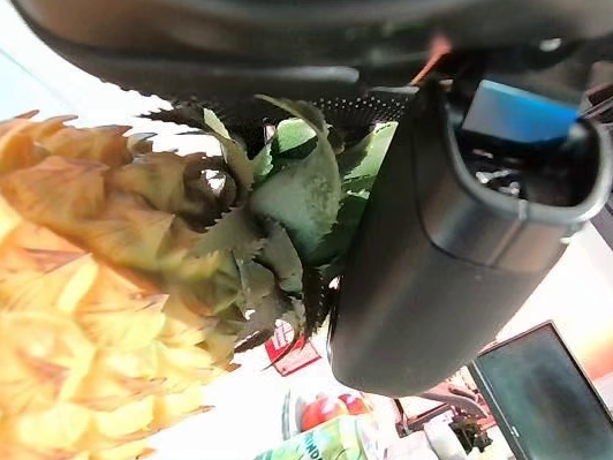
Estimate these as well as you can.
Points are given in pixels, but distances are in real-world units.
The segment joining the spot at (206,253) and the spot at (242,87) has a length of 3.7 cm.
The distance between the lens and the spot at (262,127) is 8.1 cm.
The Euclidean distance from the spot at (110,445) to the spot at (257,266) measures 4.8 cm.
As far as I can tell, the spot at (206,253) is 8.0 cm from the camera.
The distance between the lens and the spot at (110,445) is 7.7 cm.
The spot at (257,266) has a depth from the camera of 8.8 cm.
